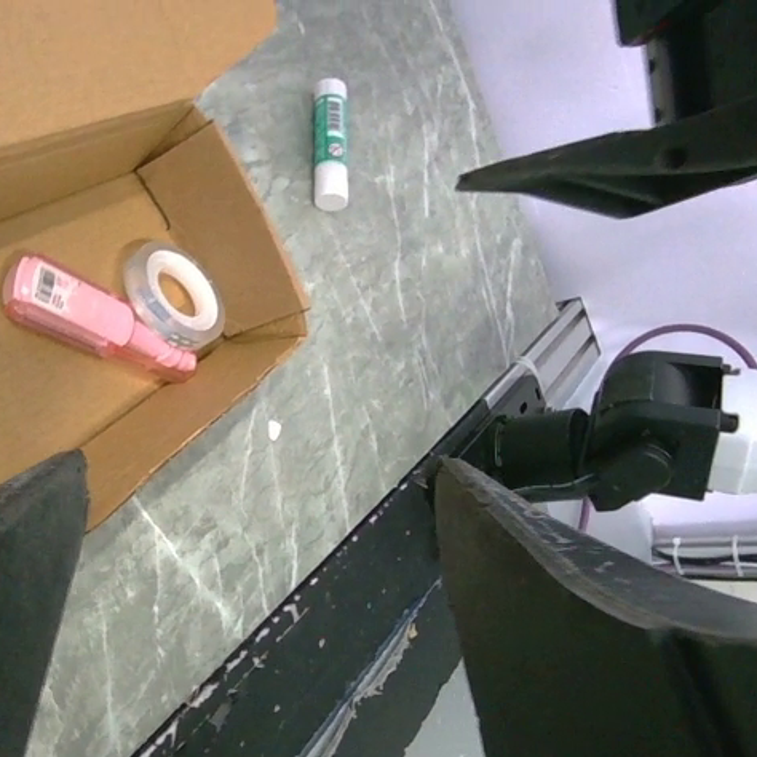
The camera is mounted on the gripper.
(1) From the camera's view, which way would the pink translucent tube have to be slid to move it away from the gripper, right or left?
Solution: Left
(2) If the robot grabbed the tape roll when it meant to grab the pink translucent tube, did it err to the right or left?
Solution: Right
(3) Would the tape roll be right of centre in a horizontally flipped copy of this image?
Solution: Yes
